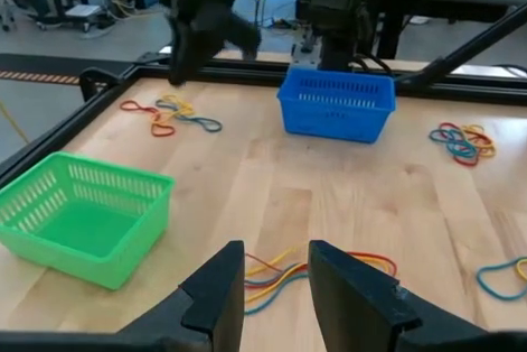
Of the green basket seen at column 76, row 216 and the blue basket seen at column 335, row 112, the fingertips are closer to the green basket.
